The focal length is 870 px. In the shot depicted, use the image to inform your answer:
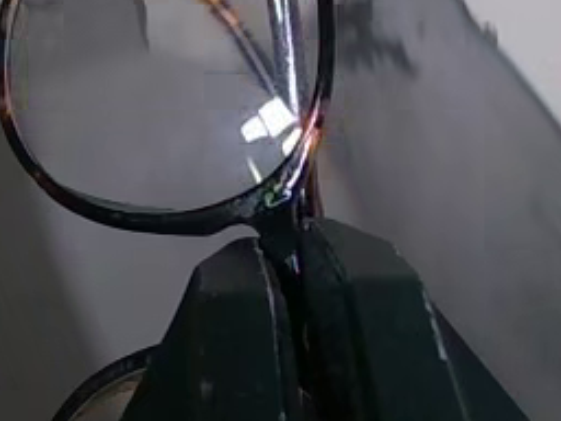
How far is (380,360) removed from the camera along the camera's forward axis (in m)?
0.069

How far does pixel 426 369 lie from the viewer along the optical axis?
6.9 centimetres

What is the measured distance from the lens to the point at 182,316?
7.7 cm

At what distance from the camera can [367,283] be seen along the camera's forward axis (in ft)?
0.253

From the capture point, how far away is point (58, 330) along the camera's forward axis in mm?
149

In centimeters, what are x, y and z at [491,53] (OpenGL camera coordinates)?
(4.8, 3.6, -20.4)

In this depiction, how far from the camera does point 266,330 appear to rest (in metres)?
0.074

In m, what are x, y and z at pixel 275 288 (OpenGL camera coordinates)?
(-0.001, -0.007, -0.082)

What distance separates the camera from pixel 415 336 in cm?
7.2

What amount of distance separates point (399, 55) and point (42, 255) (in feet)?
0.303

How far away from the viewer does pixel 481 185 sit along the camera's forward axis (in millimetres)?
185

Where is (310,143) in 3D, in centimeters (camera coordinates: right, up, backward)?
(0.4, 0.9, -11.9)

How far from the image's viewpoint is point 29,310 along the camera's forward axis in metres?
0.150
